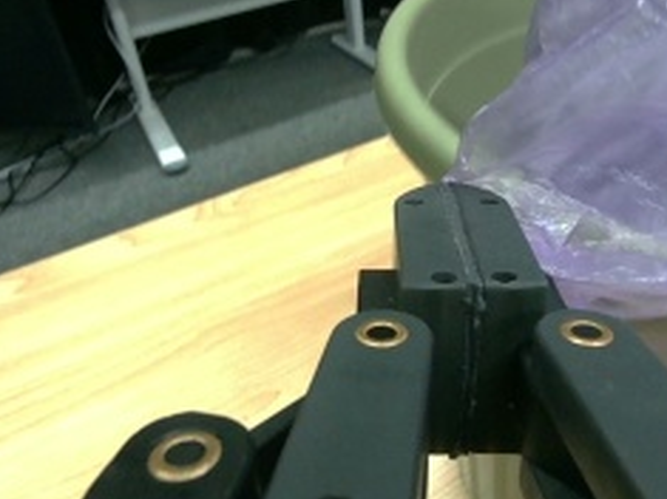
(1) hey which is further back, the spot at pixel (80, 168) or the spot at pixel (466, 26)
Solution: the spot at pixel (80, 168)
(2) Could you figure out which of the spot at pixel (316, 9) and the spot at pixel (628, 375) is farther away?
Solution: That would be the spot at pixel (316, 9).
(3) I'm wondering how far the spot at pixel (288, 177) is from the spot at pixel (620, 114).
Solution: Approximately 14.8 in.
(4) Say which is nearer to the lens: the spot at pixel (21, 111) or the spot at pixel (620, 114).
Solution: The spot at pixel (620, 114), it seems.
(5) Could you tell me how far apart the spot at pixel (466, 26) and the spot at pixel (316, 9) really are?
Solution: Looks like 85.4 in.
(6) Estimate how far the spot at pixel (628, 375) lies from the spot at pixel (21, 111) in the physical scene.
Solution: About 71.9 in apart.
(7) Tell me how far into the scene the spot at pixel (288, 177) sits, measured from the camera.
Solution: Roughly 18.6 in.
